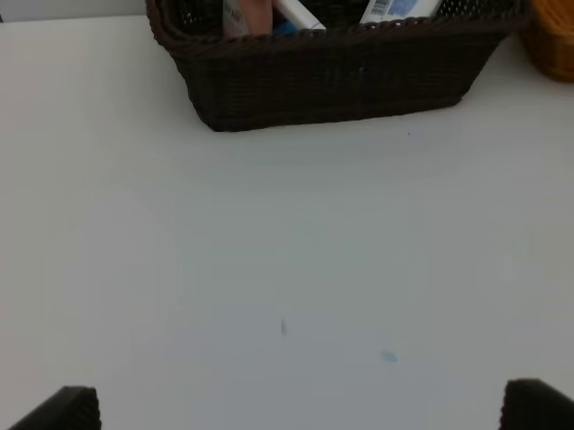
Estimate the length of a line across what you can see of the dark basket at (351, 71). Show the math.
Real size ≈ 23.4 cm
Edge pixels: (177, 65), (483, 65)
Apparent size = 483 − 177 = 306 px
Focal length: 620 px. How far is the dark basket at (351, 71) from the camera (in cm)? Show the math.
Distance from the camera = focal length × real size ÷ apparent size = 620 × 23.4 ÷ 306 = 47.4 cm
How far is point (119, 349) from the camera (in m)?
0.38
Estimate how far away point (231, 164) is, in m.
0.48
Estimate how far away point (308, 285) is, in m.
0.41
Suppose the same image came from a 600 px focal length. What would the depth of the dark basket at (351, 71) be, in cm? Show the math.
Distance from the camera = focal length × real size ÷ apparent size = 600 × 23.4 ÷ 306 = 45.9 cm
